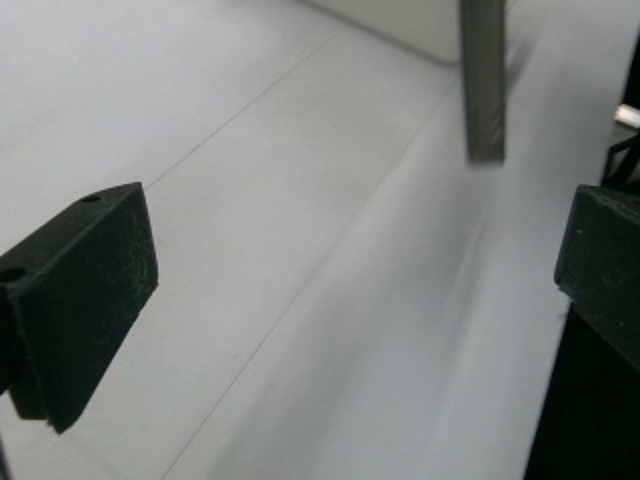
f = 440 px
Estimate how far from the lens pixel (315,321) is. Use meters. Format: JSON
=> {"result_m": 0.183}
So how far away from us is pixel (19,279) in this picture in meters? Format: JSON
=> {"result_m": 0.061}
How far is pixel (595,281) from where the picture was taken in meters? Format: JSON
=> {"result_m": 0.083}
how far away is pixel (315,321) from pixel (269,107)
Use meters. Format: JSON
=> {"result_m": 0.138}
